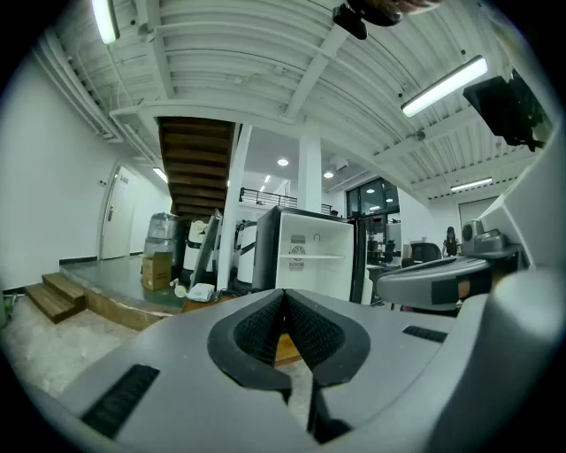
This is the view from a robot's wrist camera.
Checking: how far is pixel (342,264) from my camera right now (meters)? 0.694m.
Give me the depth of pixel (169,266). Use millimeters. 1710mm.
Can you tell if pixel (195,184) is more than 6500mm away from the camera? No.
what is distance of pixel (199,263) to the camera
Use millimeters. 1329mm.
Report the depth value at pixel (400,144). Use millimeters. 2021mm.
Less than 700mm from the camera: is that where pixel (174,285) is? No.
